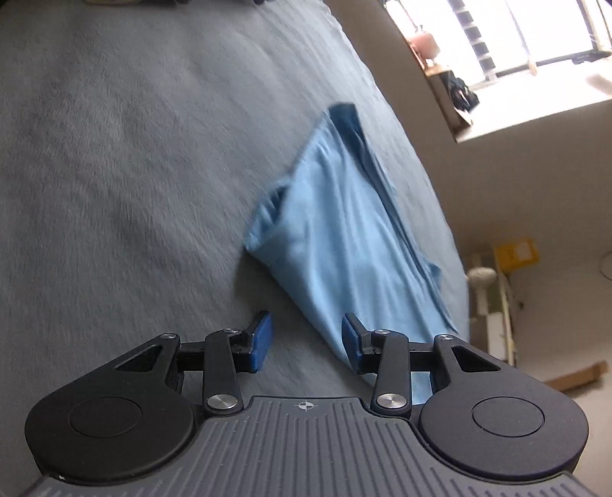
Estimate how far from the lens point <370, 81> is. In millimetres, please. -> About 567 millimetres.
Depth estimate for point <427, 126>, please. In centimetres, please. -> About 126.1 centimetres.
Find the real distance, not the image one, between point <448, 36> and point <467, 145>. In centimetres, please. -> About 86.0 centimetres.
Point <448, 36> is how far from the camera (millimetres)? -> About 1303 millimetres.
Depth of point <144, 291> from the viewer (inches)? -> About 4.3 inches.
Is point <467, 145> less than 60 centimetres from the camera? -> No.
